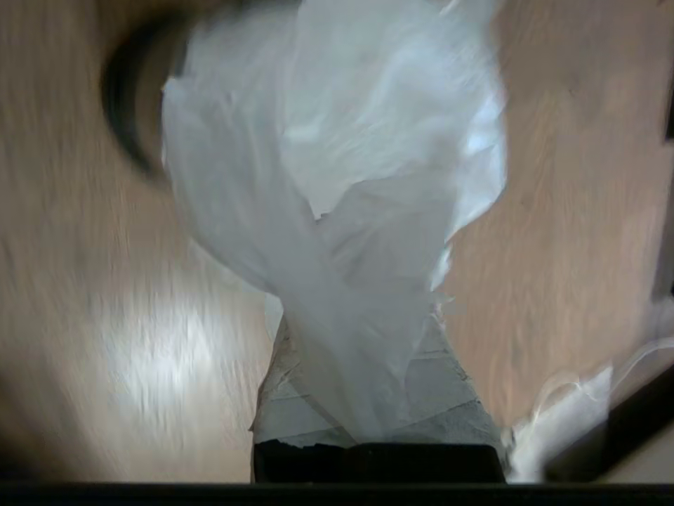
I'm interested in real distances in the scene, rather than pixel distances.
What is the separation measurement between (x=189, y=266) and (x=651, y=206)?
1158 millimetres

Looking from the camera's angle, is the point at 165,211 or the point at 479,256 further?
the point at 479,256

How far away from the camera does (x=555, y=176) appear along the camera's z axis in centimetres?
96.9

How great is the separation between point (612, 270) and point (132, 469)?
1.185 meters

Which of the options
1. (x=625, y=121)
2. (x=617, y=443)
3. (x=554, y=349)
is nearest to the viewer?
(x=625, y=121)

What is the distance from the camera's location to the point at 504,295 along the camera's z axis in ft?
3.289

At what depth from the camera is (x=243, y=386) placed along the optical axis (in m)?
0.769

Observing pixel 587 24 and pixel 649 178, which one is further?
pixel 649 178

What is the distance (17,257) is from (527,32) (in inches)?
34.54

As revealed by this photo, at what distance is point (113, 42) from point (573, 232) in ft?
3.249

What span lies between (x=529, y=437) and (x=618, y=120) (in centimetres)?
82.5

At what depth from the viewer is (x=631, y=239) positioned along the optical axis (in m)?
1.189

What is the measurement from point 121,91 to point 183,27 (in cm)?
11.2

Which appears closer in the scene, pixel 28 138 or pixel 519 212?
pixel 28 138

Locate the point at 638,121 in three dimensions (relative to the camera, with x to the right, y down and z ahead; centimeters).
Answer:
(68.0, -29.8, 105.3)

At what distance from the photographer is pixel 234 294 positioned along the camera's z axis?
27.75 inches

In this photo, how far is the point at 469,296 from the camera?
949 millimetres

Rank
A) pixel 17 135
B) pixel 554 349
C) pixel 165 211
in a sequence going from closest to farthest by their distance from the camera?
pixel 17 135 < pixel 165 211 < pixel 554 349

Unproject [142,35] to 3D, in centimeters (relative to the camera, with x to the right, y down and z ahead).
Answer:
(-23.8, -26.4, 53.2)

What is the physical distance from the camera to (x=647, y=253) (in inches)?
49.02

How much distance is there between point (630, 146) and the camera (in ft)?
3.505

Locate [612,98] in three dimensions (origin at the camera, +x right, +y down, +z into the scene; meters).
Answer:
(0.583, -0.327, 0.986)

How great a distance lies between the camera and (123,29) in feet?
1.710
